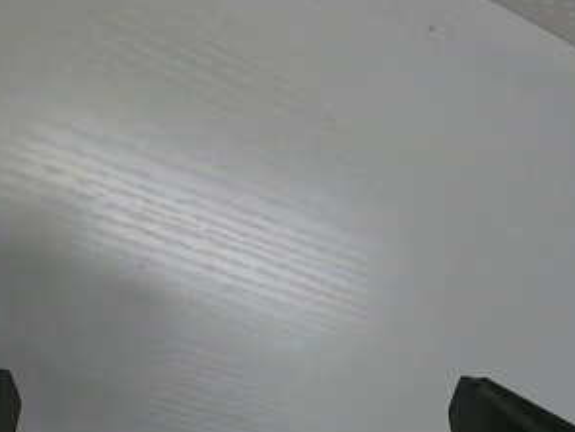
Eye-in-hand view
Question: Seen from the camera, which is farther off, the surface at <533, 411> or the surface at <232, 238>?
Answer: the surface at <232, 238>

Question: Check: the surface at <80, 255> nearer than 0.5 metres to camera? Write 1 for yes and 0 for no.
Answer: 1

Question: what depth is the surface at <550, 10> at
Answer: approx. 0.344 metres

